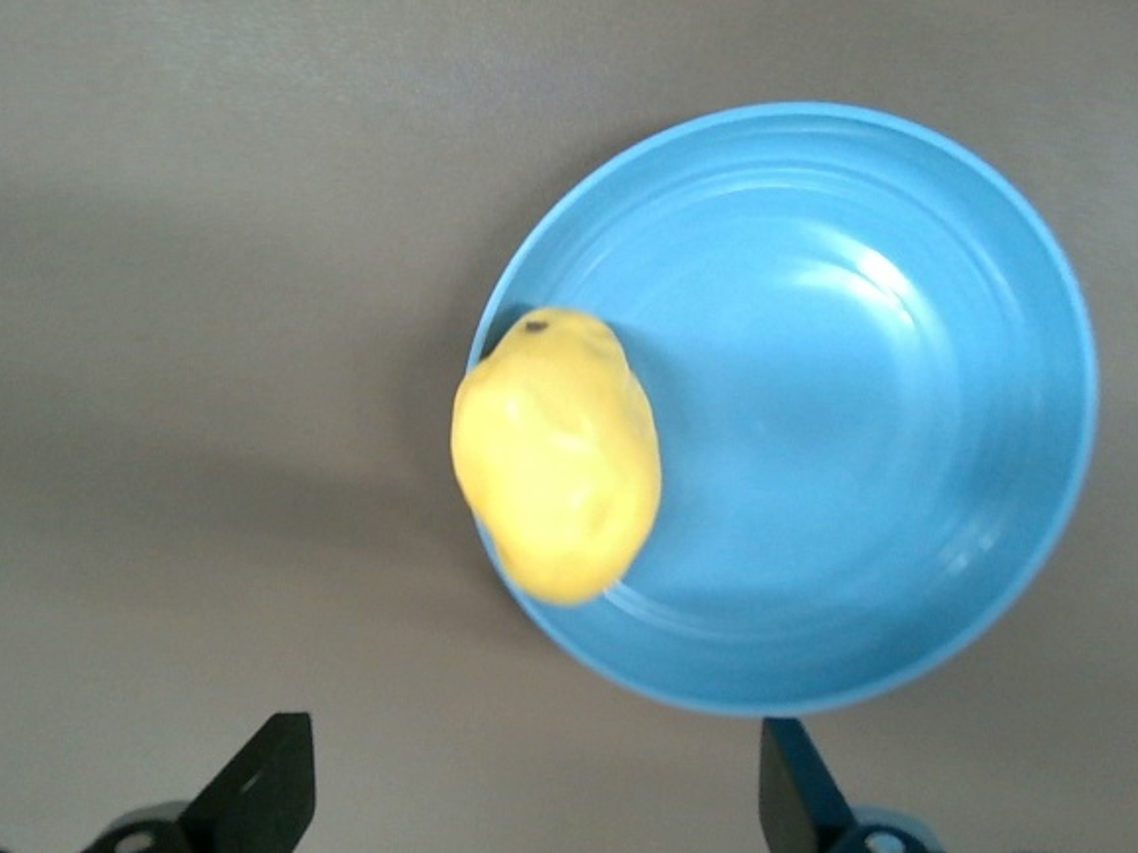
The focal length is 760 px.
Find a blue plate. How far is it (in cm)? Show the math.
Pixel: (846, 311)
Endpoints: (735, 111), (846, 702)
Size in pixels = √((846 - 735)² + (702 - 111)²) = 601 px
Real size ≈ 19.9 cm
Depth = focal length × real size / size in pixels = 760 × 19.9 / 601 = 25.2 cm
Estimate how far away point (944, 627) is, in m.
0.266
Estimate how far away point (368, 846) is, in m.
0.325
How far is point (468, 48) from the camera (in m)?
0.232
